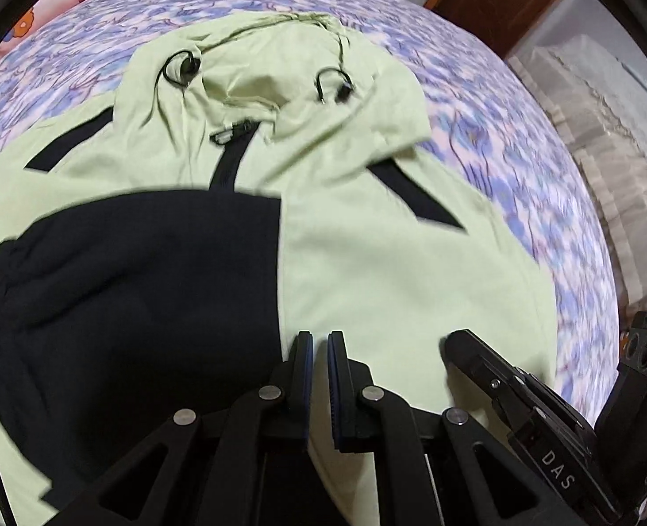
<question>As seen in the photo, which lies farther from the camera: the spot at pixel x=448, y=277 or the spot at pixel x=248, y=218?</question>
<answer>spot at pixel x=448, y=277</answer>
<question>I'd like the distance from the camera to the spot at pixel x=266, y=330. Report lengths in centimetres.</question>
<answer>11.7</answer>
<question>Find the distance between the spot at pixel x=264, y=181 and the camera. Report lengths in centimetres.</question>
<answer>14.9</answer>
